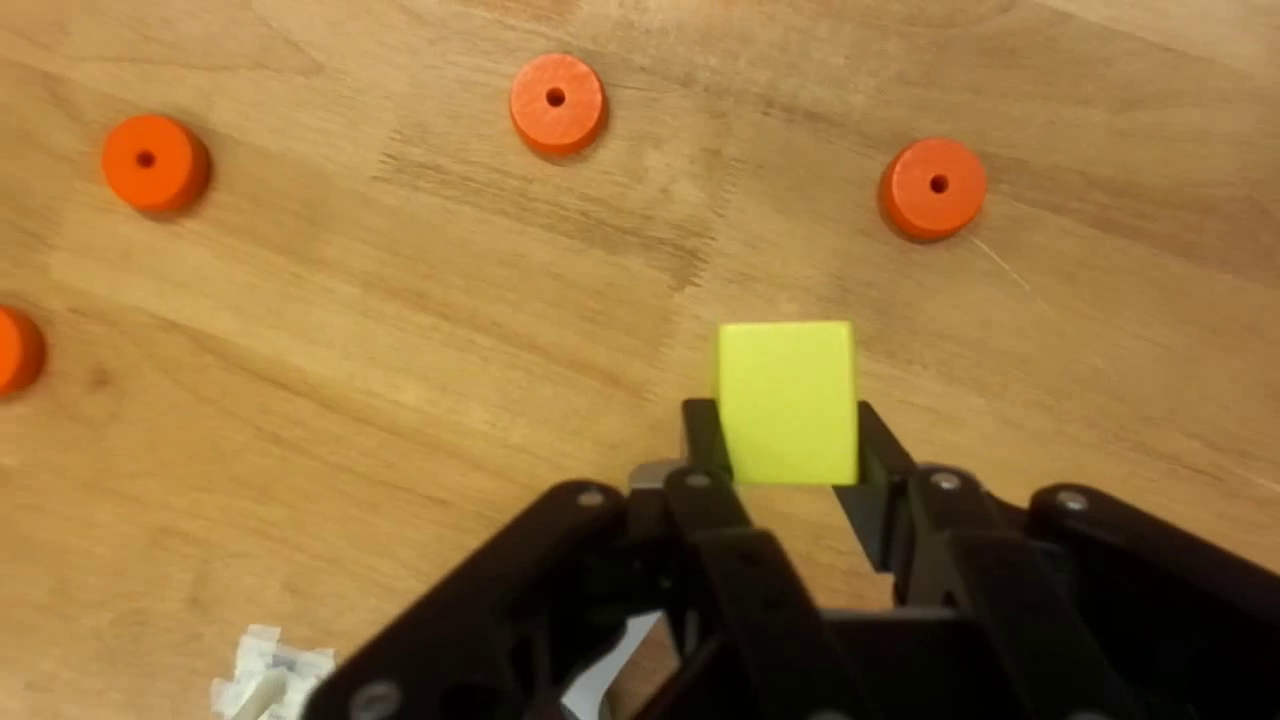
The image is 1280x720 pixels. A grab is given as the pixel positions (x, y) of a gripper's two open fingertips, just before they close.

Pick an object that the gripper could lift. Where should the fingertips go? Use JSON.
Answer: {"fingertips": [[133, 234], [191, 98]]}

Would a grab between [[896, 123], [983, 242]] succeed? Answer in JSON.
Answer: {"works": true}

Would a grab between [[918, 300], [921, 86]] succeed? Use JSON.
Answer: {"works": true}

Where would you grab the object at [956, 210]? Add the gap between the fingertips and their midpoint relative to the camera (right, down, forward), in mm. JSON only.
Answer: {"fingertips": [[885, 128], [970, 255]], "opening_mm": 59, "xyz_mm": [109, -66, 282]}

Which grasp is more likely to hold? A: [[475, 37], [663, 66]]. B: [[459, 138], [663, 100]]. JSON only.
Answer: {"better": "B", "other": "slips"}

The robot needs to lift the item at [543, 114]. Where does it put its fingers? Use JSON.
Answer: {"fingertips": [[486, 135], [631, 82]]}

